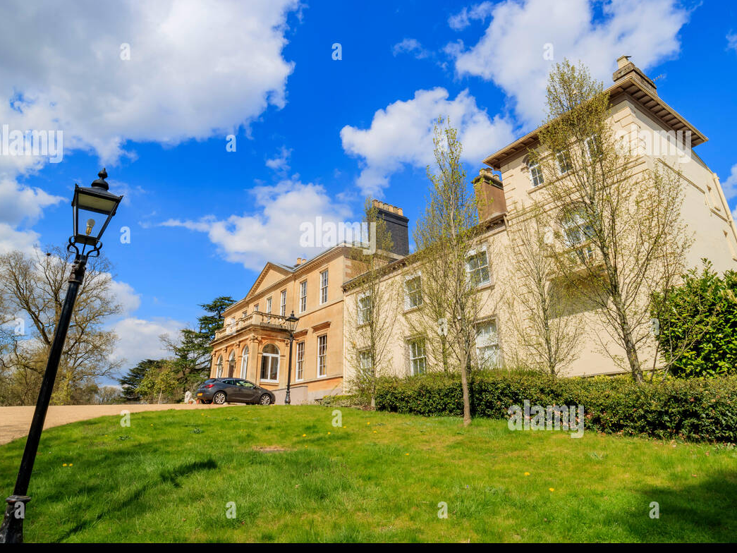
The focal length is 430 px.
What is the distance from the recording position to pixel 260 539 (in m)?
5.08

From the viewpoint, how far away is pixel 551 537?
521 cm

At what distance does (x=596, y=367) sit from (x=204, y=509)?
14304 millimetres

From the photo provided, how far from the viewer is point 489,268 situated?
65.4ft

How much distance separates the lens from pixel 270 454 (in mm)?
8976

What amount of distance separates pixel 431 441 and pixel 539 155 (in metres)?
10.6

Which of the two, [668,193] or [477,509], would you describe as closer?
[477,509]

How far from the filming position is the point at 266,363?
3213 centimetres

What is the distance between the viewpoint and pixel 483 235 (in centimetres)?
1990

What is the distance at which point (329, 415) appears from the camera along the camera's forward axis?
1634 cm

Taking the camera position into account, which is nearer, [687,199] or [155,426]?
[155,426]

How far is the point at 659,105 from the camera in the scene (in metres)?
17.6

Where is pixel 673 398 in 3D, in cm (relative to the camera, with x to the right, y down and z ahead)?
(648, 262, 969)

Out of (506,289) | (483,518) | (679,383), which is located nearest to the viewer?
(483,518)

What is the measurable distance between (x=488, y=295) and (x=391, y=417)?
7.37 meters

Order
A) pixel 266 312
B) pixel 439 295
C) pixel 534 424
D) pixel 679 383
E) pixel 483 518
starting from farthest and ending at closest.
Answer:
pixel 266 312, pixel 439 295, pixel 534 424, pixel 679 383, pixel 483 518

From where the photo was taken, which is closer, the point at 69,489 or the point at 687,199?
the point at 69,489

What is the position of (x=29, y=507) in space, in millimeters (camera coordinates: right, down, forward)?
(-4921, 3357, 5893)

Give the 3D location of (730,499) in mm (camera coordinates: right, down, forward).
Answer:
(4992, 3088, 6366)

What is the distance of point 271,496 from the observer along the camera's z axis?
6351mm

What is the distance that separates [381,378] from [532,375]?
22.8ft

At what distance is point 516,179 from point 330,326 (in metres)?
14.7
